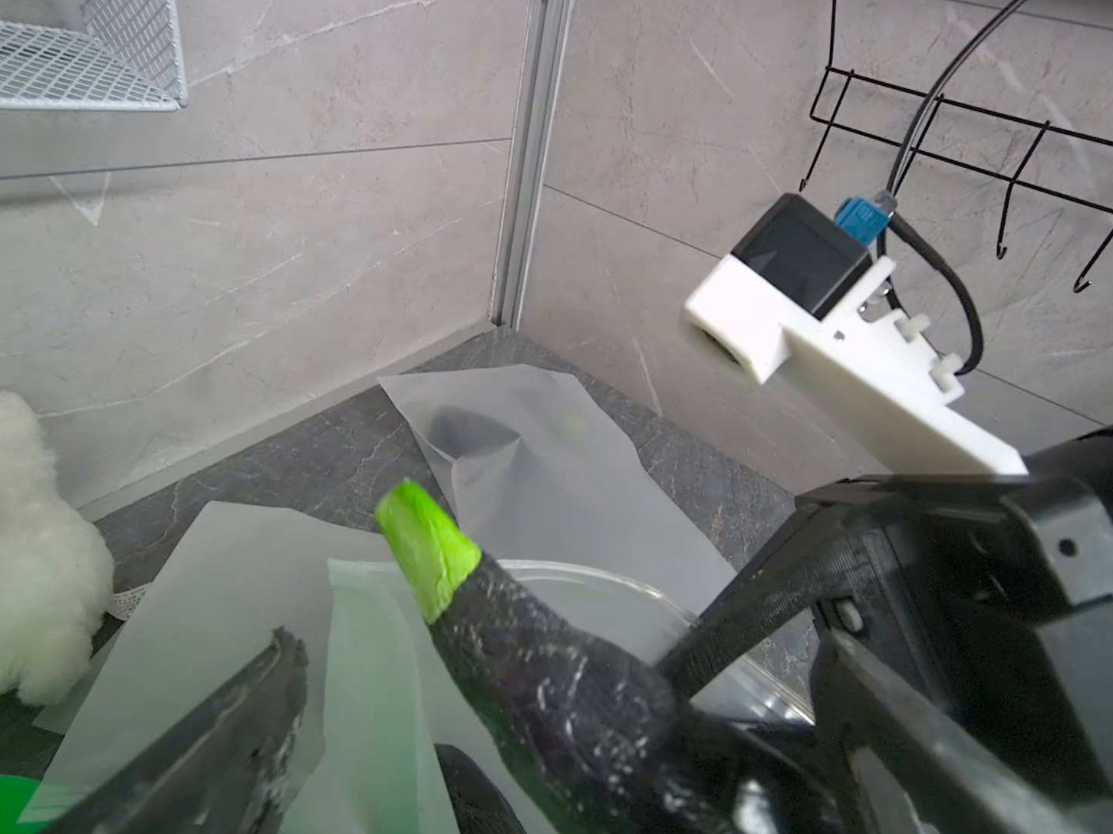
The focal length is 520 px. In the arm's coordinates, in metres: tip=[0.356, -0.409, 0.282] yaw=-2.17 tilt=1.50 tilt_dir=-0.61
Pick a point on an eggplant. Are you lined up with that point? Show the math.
Eggplant: pixel (644, 779)
Going straight down, the gripper lands at: (555, 685)
Offset right in the picture ≈ 0.017 m
Offset up in the picture ≈ -0.010 m
Picture right, in the arm's axes = (cos(yaw), sin(yaw)) = (cos(-2.17), sin(-2.17)) = (-0.564, -0.826)
Picture up, in the arm's axes = (-sin(yaw), cos(yaw)) = (0.826, -0.564)
Move = offset right · picture right + offset up · picture up = 0.017 · (-0.564, -0.826) + (-0.010) · (0.826, -0.564) = (-0.018, -0.008) m
Goal = tip + move = (0.356, -0.409) + (-0.018, -0.008) = (0.338, -0.417) m
Length of the move = √((-0.018)² + (-0.008)²) = 0.01970 m
Lined up (within 0.02 m)? 0.01970 < 0.02, so yes
